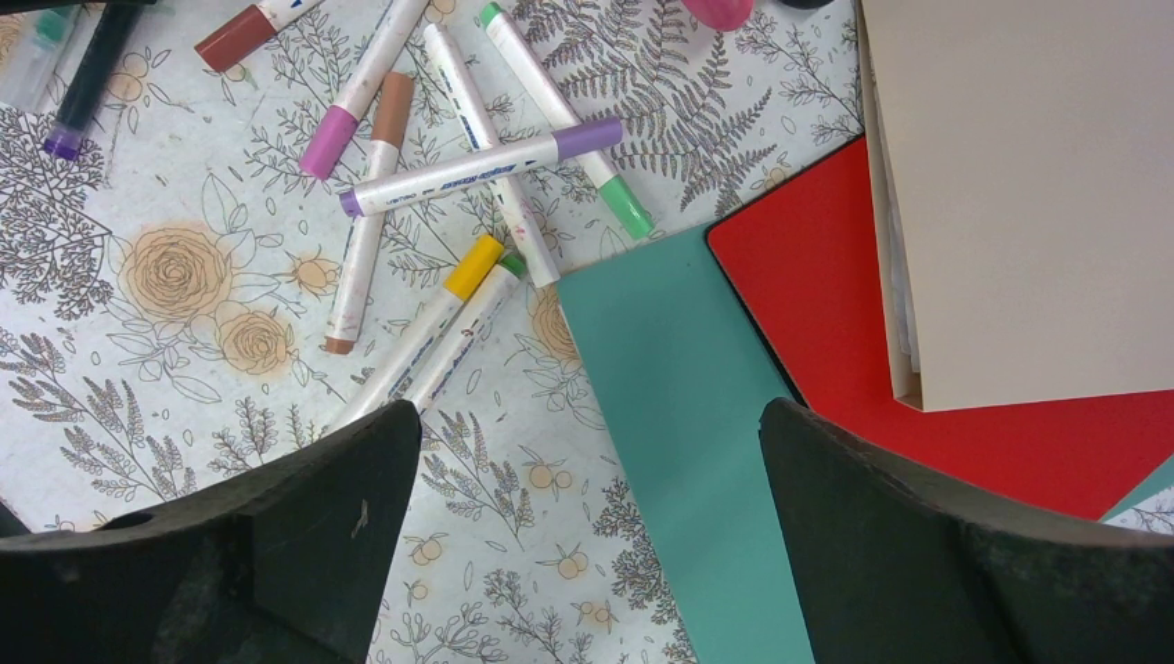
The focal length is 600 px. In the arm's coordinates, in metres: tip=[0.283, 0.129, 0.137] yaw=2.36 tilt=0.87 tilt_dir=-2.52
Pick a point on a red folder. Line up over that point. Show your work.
Red folder: at (1062, 455)
Going straight down, the gripper lands at: (536, 371)
Offset right in the picture ≈ 0.271 m
Offset up in the picture ≈ -0.046 m
Picture right, in the arm's axes = (cos(yaw), sin(yaw)) = (cos(2.36), sin(2.36)) = (-0.710, 0.704)
Picture up, in the arm's axes = (-sin(yaw), cos(yaw)) = (-0.704, -0.710)
Move = offset right × picture right + offset up × picture up = 0.271 × (-0.710, 0.704) + (-0.046) × (-0.704, -0.710) = (-0.160, 0.223) m
Target = tip + move = (0.283, 0.129) + (-0.160, 0.223) = (0.123, 0.352) m
Distance to move = √((-0.160)² + 0.223²) = 0.274 m
Already lined up (within 0.02 m)? 0.274 ≥ 0.02, so no
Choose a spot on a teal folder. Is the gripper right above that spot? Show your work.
Teal folder: at (683, 374)
Going straight down, the gripper lands at: (536, 371)
Offset right in the picture ≈ 0.071 m
Offset up in the picture ≈ -0.002 m
Picture right, in the arm's axes = (cos(yaw), sin(yaw)) = (cos(2.36), sin(2.36)) = (-0.710, 0.704)
Picture up, in the arm's axes = (-sin(yaw), cos(yaw)) = (-0.704, -0.710)
Move = offset right × picture right + offset up × picture up = 0.071 × (-0.710, 0.704) + (-0.002) × (-0.704, -0.710) = (-0.049, 0.051) m
Target = tip + move = (0.283, 0.129) + (-0.049, 0.051) = (0.234, 0.180) m
Distance to move = √((-0.049)² + 0.051²) = 0.071 m
Lined up (within 0.02 m)? 0.071 ≥ 0.02, so no
